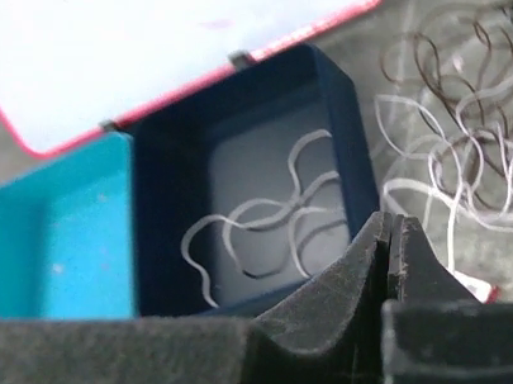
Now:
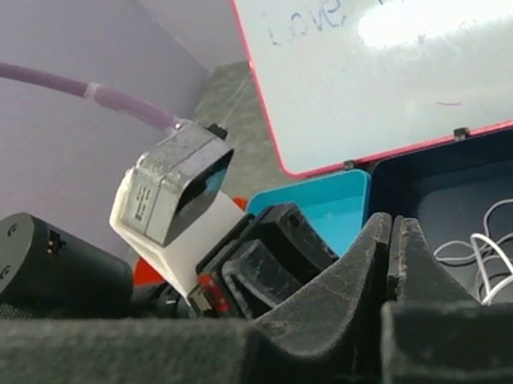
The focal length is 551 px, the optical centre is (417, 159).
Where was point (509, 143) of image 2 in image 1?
[300, 65]
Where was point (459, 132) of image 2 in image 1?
[236, 58]
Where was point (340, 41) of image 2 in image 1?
out of view
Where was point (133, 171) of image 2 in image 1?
moved
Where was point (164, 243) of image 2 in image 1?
moved
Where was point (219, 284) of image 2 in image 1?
moved
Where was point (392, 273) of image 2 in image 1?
on the gripper
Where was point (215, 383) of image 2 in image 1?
on the gripper
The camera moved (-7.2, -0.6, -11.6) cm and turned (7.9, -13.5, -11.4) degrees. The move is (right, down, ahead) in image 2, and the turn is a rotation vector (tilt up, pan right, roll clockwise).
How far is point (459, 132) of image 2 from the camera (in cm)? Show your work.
Same point in image 1: (236, 58)
Lens distortion: small
Corrected for the turn = (236, 58) rotated by (-7.9, 13.5, 11.4) degrees = (388, 118)
Parallax in x = 388 − 459 = -71 px
Pixels from centre = 388 − 417 = -29 px
Depth = (focal length × move right − pixels from centre × move ahead) / parallax = (551 × (-7.2) − (-29) × (-11.6)) / (-71) = (-3967.2 − 336.4) / (-71) = -4303.6 / (-71) = 60.6 cm
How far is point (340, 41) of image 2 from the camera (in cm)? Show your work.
Same point in image 1: out of view, so can't triangulate
Depth ≈ 66.1 cm
